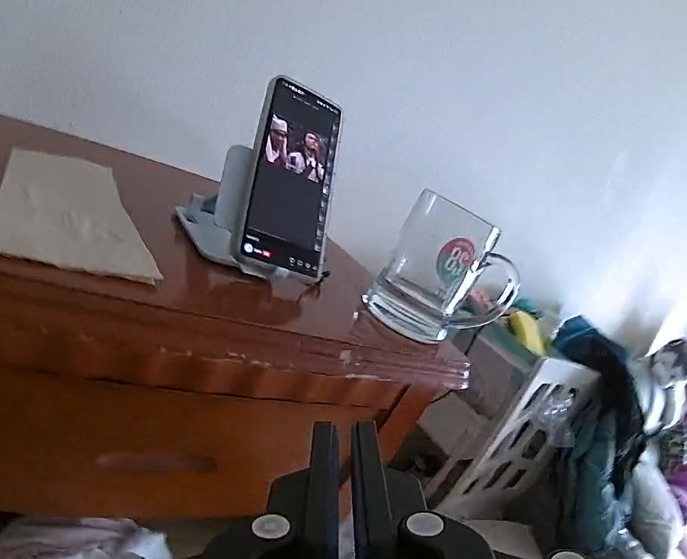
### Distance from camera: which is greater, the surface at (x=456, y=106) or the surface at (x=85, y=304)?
surface at (x=456, y=106)

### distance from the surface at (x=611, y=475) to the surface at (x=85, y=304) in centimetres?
121.4

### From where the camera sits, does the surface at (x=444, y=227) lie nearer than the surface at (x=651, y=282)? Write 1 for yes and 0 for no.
1

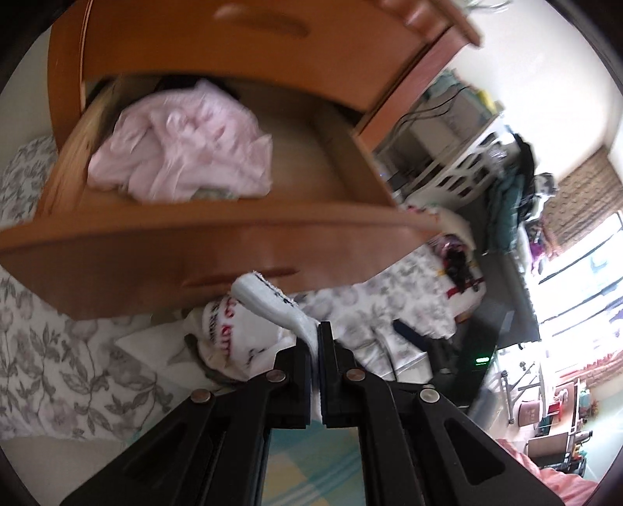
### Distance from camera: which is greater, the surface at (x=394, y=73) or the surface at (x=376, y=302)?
surface at (x=376, y=302)

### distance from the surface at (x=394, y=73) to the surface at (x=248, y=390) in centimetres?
36.3

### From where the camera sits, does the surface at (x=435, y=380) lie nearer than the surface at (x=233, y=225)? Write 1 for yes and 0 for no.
0

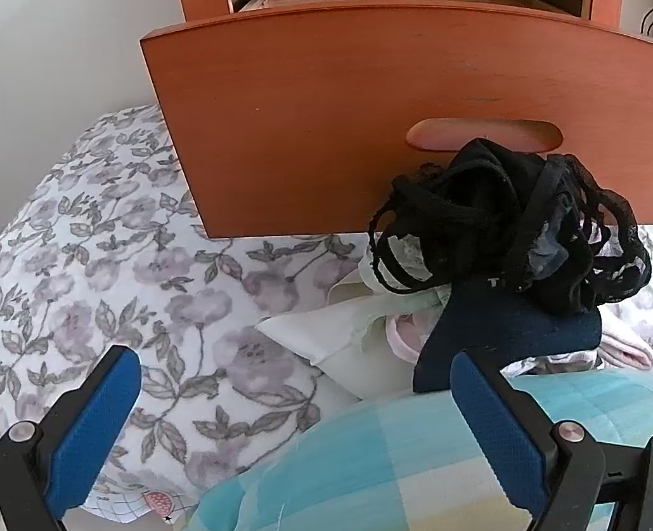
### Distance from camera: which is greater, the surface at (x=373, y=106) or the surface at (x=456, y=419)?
surface at (x=373, y=106)

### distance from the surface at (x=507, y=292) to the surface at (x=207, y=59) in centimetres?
18.7

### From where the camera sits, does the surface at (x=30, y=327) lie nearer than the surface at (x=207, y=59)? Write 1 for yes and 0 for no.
0

